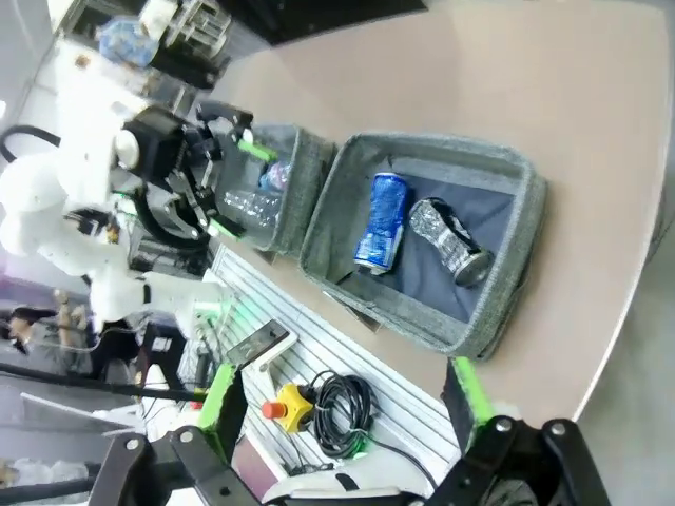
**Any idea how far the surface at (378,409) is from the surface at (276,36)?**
It comes to 100.4 cm.

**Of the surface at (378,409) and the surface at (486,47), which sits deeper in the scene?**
Probably the surface at (378,409).

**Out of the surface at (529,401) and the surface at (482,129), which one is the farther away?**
The surface at (482,129), by depth.

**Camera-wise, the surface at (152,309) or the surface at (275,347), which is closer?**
The surface at (275,347), I think.

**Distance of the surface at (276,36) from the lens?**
Around 96.3 cm.

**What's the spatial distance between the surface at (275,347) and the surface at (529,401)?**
59.7 cm or so.

